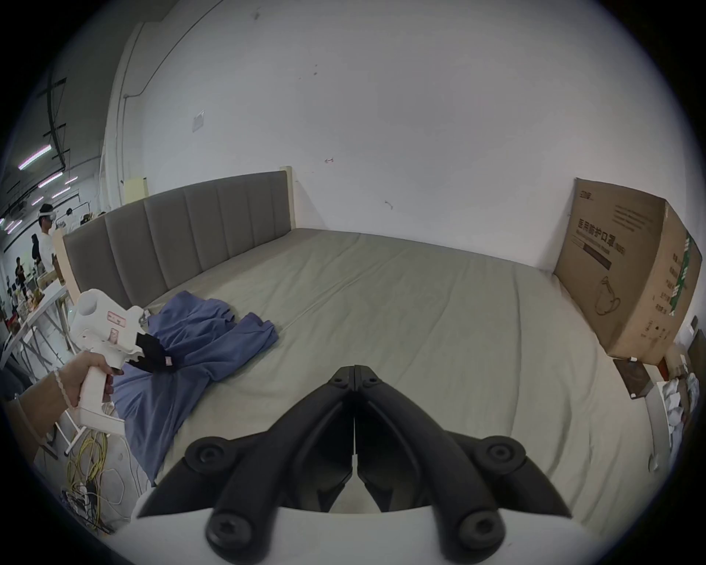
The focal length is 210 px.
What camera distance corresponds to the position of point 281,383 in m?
0.321

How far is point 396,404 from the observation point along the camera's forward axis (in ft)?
0.235

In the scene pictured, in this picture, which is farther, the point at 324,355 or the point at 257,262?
the point at 257,262

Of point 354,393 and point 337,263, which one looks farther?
point 337,263

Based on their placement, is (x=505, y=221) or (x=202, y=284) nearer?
(x=202, y=284)

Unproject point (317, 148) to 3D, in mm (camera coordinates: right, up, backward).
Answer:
(-189, 730, -975)

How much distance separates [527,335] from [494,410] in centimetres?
26.3

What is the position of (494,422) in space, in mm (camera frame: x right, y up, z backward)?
(228, -226, -235)

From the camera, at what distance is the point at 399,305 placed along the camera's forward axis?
1.728ft

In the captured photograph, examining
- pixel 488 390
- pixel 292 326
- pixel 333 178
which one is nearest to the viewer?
pixel 488 390

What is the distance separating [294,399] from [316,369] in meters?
0.071

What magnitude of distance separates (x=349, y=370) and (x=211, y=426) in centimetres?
31.4

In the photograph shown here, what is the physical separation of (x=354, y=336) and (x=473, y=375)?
254mm

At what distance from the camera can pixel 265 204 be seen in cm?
96.9

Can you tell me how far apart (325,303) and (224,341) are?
26.4cm

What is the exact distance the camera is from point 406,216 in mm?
972

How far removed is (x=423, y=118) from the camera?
71.7 centimetres

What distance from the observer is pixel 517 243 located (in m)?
0.788

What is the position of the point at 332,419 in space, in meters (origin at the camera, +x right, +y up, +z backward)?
(-0.008, -0.053, -0.069)

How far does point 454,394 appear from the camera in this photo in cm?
29.6

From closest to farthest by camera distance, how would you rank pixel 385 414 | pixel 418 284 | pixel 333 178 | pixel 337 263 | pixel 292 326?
pixel 385 414 → pixel 292 326 → pixel 418 284 → pixel 337 263 → pixel 333 178

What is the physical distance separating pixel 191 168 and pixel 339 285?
6.875 ft

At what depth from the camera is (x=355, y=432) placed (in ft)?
0.287
